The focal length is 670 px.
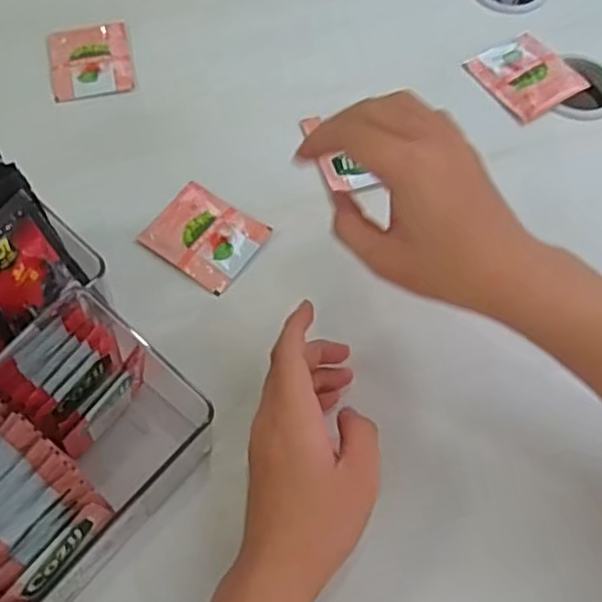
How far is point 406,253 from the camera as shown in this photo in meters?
0.36

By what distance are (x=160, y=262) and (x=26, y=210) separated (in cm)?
10.9

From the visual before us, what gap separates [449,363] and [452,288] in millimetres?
100

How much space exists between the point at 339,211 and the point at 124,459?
0.641 ft

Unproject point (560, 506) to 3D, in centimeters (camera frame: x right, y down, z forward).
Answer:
(15.5, 12.5, 42.5)

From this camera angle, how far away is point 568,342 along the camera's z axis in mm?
359

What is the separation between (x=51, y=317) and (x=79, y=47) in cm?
29.5

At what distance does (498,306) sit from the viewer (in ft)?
1.15

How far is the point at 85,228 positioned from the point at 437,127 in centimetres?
25.1

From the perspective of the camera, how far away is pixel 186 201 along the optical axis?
493mm

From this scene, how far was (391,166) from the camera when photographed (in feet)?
1.15

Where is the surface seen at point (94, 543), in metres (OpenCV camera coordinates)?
(-0.107, 0.126, 0.330)

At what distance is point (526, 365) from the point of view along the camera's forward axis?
0.44 metres

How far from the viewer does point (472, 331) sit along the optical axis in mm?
443

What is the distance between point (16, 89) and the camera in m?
0.53

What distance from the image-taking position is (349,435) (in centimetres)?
37.3

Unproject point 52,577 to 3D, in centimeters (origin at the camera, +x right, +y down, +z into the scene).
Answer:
(-12.4, 13.8, 31.4)

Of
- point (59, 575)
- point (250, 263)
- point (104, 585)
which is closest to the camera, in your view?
point (59, 575)

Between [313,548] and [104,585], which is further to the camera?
[104,585]

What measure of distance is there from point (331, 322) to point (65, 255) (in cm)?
17.9

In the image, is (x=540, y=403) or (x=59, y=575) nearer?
(x=59, y=575)

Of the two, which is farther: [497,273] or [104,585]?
[104,585]

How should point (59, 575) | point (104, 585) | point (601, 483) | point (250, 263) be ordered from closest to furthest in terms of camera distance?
point (59, 575)
point (104, 585)
point (601, 483)
point (250, 263)
